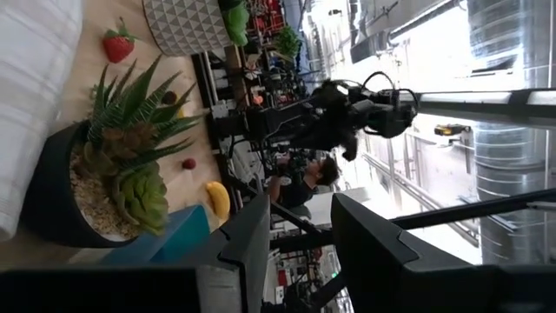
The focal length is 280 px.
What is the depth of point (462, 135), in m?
3.008
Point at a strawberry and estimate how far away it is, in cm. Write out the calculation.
Pixel: (118, 42)
Edge pixels: (106, 54), (128, 32)
Size in the image = sqrt((128 - 106)**2 + (54 - 32)**2) = 31 px
Physical size ~ 3.7 cm
Depth = focal length * physical size / size in the image = 280 * 3.7 / 31 = 33.4 cm
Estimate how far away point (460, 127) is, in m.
3.001
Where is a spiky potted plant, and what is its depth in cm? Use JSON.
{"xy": [95, 201], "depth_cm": 19.6}
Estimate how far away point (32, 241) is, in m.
0.205
